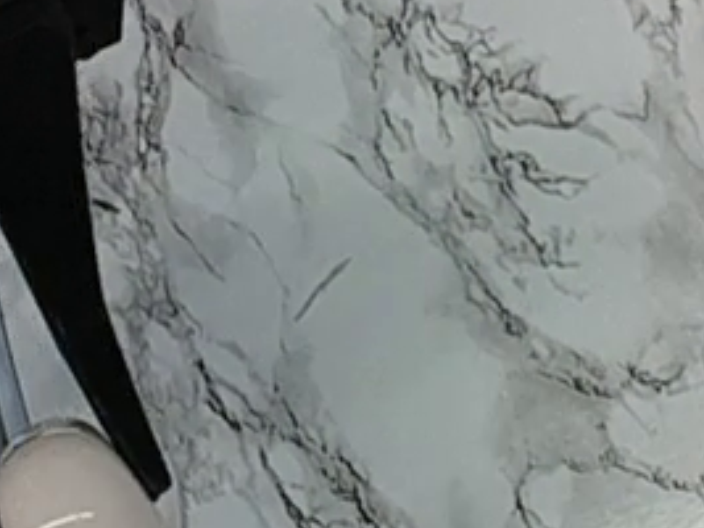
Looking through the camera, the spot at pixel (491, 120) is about 33cm away.
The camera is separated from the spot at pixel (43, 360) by 33cm.
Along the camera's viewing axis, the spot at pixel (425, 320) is 31cm out.
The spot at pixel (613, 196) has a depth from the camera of 31cm.
